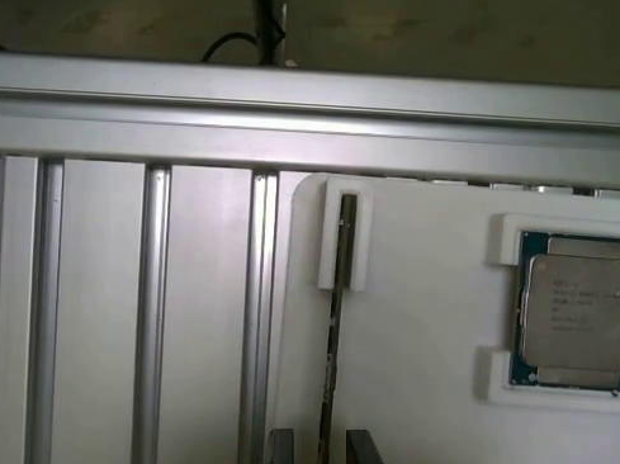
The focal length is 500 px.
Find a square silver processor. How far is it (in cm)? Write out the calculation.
Pixel: (585, 306)
Endpoints: (580, 386), (590, 258)
Span in the image = √((590 − 580)² + (386 − 258)²) = 128 px
Real span ≈ 4.3 cm
Depth = focal length × real span / span in the image = 500 × 4.3 / 128 = 16.8 cm
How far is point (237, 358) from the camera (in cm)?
18.5
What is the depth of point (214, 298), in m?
0.185
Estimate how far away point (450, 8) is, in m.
1.056
